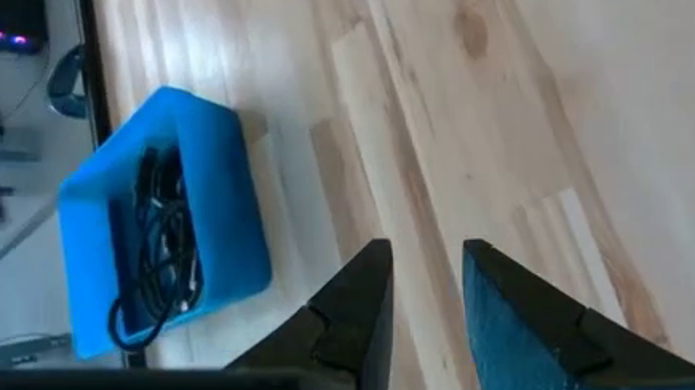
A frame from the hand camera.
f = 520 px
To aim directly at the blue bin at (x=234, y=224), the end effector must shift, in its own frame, down.
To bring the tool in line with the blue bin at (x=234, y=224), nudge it left.
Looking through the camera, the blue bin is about 41.3 centimetres away.
